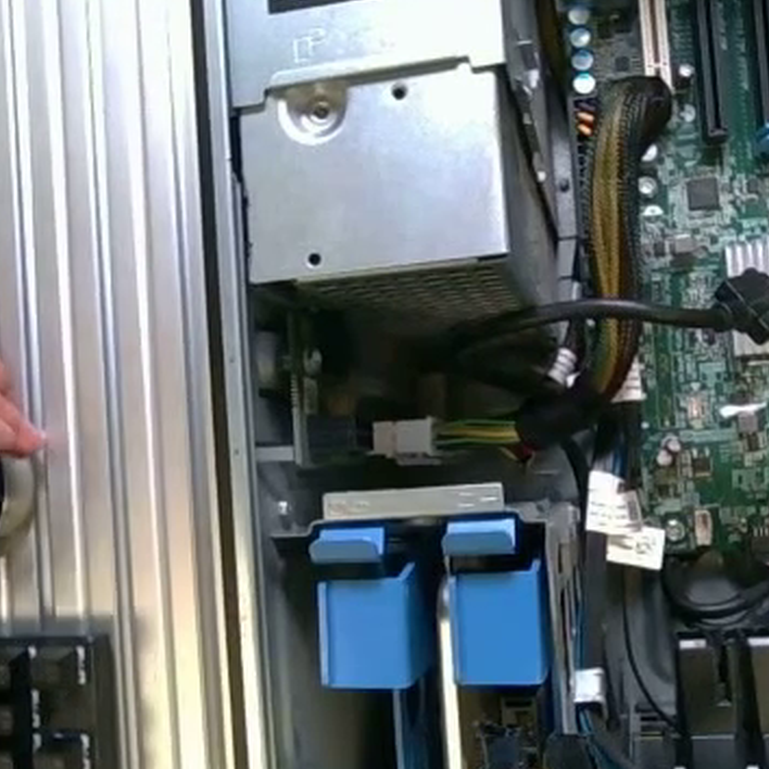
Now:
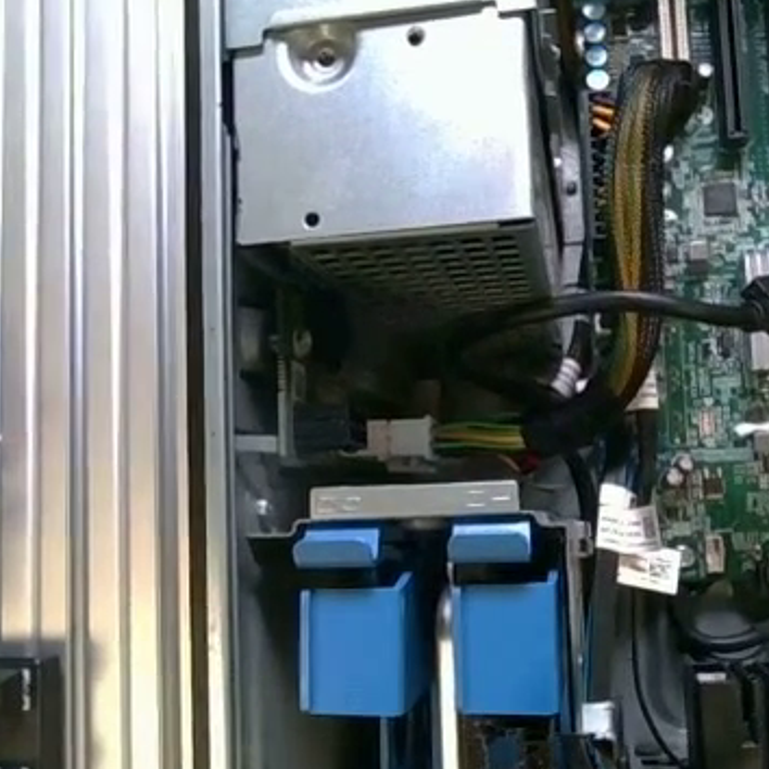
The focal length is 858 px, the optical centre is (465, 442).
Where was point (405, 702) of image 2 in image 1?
[412, 676]
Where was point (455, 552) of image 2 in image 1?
[449, 547]
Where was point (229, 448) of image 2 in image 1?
[251, 459]
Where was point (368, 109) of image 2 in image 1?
[359, 159]
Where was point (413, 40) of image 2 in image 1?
[397, 94]
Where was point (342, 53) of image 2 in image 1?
[335, 106]
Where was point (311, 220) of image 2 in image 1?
[314, 260]
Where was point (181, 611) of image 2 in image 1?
[217, 590]
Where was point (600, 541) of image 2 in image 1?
[589, 524]
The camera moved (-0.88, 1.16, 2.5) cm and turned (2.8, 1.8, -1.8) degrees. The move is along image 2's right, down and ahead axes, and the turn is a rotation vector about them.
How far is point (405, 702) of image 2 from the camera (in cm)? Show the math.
In image 1: (412, 676)
Lens distortion: small
With the camera's turn undone = (412, 676) rotated by (-2.8, -1.8, 1.8) degrees = (376, 720)
Parallax in x = 376 − 405 = -29 px
Pixels from centre = 376 − 465 = -89 px
Depth = (focal length × move right − pixels from centre × move ahead) ÷ parallax = (858 × (-0.88) − (-89) × 2.5) ÷ (-29) = (-755.04 − (-222.5)) ÷ (-29) = -532.54 ÷ (-29) = 18.4 cm
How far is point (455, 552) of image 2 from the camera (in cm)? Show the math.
In image 1: (449, 547)
Lens distortion: small
With the camera's turn undone = (449, 547) rotated by (-2.8, -1.8, 1.8) degrees = (418, 589)
Parallax in x = 418 − 455 = -37 px
Pixels from centre = 418 − 465 = -47 px
Depth = (focal length × move right − pixels from centre × move ahead) ÷ parallax = (858 × (-0.88) − (-47) × 2.5) ÷ (-37) = (-755.04 − (-117.5)) ÷ (-37) = -637.54 ÷ (-37) = 17.2 cm
